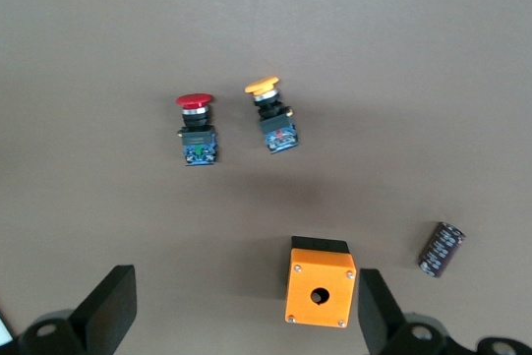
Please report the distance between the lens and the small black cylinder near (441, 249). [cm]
The depth is 45.3 cm.
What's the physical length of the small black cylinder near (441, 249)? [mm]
Best guess, 65 mm.
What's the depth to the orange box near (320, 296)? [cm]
I'd say 43.6 cm.
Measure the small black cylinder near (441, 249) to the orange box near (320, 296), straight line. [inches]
They're about 6.1 in apart.
